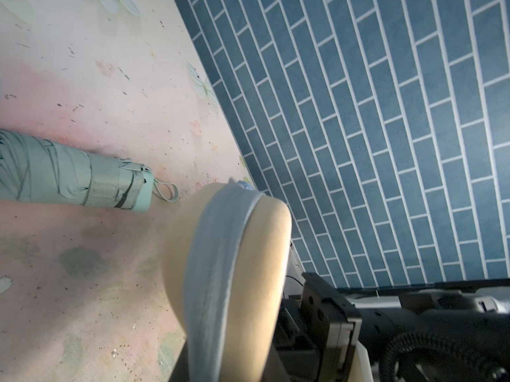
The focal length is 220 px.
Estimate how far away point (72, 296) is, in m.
0.234
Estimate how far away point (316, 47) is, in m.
0.529
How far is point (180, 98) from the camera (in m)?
0.467
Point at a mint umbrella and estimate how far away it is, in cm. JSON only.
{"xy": [66, 170], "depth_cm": 22.1}
